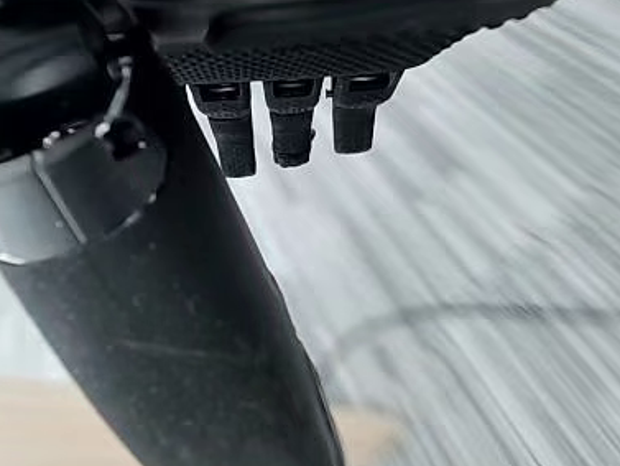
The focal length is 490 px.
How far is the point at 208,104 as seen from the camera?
0.118 m

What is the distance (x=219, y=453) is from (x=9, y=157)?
59mm

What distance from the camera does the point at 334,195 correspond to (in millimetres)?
1011

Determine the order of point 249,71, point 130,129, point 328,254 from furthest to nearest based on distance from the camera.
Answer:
1. point 328,254
2. point 249,71
3. point 130,129

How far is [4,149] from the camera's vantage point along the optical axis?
0.188ft

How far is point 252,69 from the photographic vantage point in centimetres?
7.7

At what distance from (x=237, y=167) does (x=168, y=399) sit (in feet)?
0.289

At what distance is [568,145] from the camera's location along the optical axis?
733 millimetres

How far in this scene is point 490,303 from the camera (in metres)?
0.741

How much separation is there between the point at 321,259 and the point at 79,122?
93.9 centimetres

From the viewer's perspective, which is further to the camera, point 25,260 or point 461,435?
point 461,435

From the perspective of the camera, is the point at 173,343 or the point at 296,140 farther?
the point at 296,140

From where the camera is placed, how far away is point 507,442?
2.227 feet

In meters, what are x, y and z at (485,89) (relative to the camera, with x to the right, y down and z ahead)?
(0.276, -0.231, 0.840)

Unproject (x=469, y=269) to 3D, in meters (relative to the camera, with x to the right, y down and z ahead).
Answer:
(0.227, 0.051, 0.777)

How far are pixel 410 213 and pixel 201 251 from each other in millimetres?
831

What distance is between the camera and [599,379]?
2.088ft

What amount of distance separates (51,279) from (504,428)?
722mm

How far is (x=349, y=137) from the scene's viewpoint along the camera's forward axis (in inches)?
5.96

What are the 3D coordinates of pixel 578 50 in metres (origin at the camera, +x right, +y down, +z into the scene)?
(0.373, -0.260, 0.760)

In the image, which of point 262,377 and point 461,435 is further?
point 461,435

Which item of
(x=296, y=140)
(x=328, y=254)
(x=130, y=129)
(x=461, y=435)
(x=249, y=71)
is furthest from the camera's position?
(x=328, y=254)
